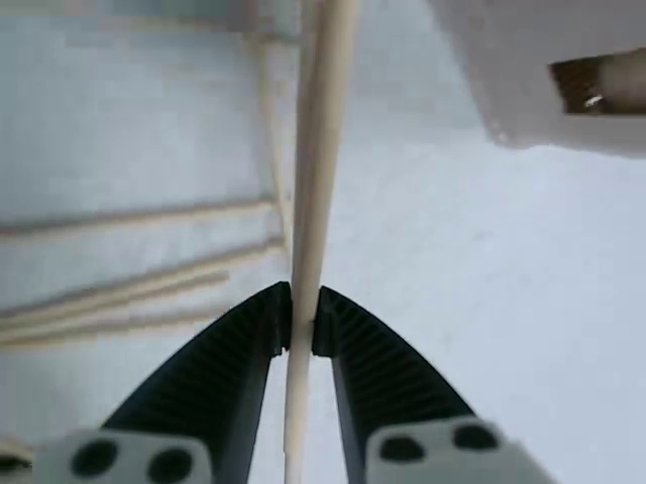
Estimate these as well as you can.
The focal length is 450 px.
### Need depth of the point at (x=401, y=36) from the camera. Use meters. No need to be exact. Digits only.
0.21

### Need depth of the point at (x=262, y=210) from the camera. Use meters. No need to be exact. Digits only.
0.22

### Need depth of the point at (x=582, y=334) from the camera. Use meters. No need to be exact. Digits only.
0.27

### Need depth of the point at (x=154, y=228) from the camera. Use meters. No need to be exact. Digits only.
0.22

